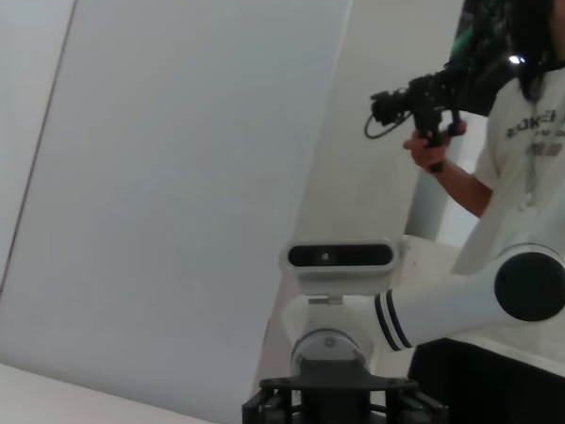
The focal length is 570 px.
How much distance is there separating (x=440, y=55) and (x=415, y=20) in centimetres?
13.9

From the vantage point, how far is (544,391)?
3.006 ft

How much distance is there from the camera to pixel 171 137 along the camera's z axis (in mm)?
827

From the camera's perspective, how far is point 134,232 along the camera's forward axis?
819 millimetres

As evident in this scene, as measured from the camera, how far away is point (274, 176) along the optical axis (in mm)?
832

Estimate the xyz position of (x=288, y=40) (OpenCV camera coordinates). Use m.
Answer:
(0.008, -0.249, 0.842)

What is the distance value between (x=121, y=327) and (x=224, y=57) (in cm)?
41.5

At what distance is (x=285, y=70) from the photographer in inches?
33.05

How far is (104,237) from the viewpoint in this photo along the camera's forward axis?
0.82 metres

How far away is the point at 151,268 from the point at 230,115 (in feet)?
0.81

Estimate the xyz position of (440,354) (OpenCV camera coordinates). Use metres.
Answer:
(0.307, 0.278, 1.119)

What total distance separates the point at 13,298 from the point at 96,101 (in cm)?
30.0

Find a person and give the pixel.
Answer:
(533, 132)

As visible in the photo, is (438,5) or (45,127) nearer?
(45,127)

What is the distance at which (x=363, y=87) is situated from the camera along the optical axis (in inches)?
73.58

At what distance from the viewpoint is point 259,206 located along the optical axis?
82.9cm

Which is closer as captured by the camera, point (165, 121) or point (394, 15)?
point (165, 121)

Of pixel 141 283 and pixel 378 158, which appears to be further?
pixel 378 158
